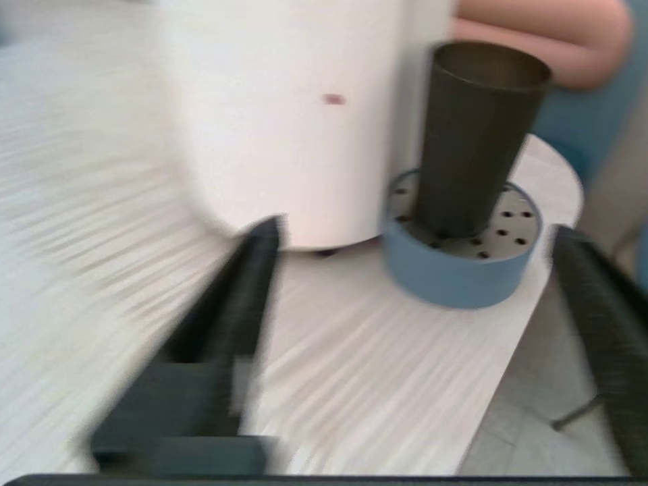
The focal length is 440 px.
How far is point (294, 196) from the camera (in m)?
0.326
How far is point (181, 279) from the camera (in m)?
0.361
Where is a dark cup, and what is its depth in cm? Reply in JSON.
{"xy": [485, 139], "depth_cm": 27.1}
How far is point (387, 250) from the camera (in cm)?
36.8
